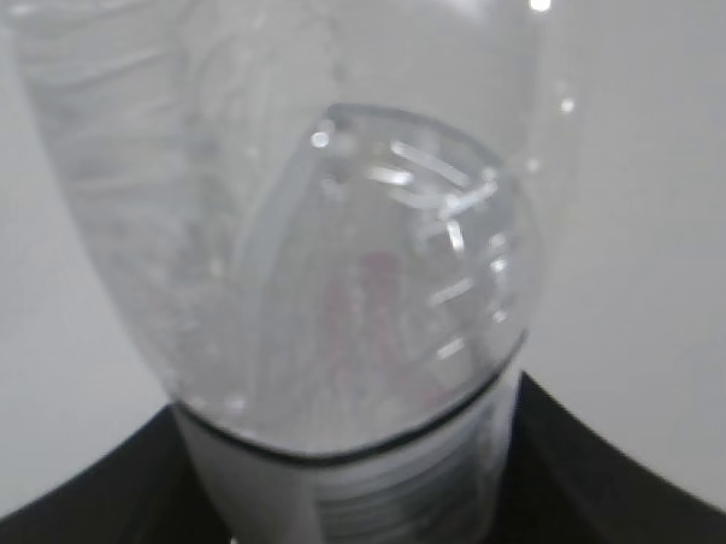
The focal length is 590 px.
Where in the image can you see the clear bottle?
[335,278]

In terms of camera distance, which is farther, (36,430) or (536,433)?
(36,430)

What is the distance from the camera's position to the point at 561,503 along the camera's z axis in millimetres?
70

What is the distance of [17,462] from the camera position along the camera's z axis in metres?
0.293

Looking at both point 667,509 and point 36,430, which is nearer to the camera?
point 667,509

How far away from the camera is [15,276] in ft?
1.008

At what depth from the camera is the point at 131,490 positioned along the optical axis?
0.237 feet

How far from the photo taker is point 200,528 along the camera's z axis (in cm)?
8.5

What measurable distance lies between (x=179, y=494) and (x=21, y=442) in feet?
0.879

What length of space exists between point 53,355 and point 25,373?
1.5cm

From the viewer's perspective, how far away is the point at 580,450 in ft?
0.265

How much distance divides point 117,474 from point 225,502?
2.5cm

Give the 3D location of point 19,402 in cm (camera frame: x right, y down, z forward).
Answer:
(-16.8, 6.4, 29.5)

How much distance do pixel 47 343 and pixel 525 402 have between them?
0.276 meters

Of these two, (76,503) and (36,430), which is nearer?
(76,503)

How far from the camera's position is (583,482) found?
2.89 inches

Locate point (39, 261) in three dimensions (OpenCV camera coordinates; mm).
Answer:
(-168, -5, 309)

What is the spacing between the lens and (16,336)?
0.299 m
